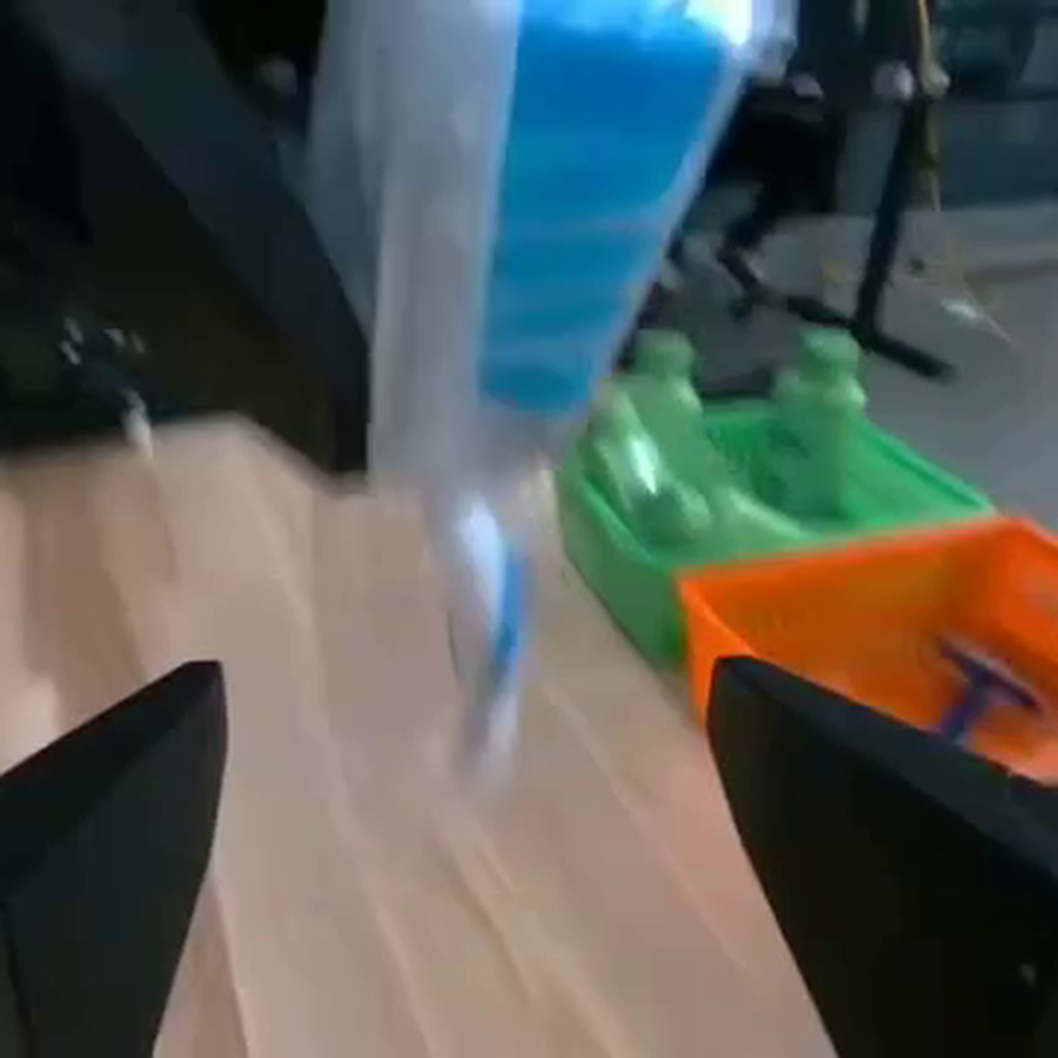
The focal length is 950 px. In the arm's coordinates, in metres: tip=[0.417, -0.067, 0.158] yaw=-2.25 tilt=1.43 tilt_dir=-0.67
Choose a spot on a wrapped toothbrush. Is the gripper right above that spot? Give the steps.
Wrapped toothbrush: pixel (553, 204)
Spot straight below the gripper: (488, 689)
Gap right in the image ≈ 0.000 m
Gap up in the image ≈ -0.029 m, ignoring height (the point only appears above the landing spot because of the viewpoint)
Image right, in the arm's axes = (cos(yaw), sin(yaw)) = (cos(-2.25), sin(-2.25)) = (-0.628, -0.778)
Image up, in the arm's axes = (-sin(yaw), cos(yaw)) = (0.778, -0.628)
Move = gap right × image right + gap up × image up = 0.000 × (-0.628, -0.778) + (-0.029) × (0.778, -0.628) = (-0.023, 0.018) m
New position = tip + move = (0.417, -0.067) + (-0.023, 0.018) = (0.394, -0.049) m
Distance to move = √((-0.023)² + 0.018²) = 0.029 m
Lined up (within 0.02 m)? 0.029 ≥ 0.02, so no
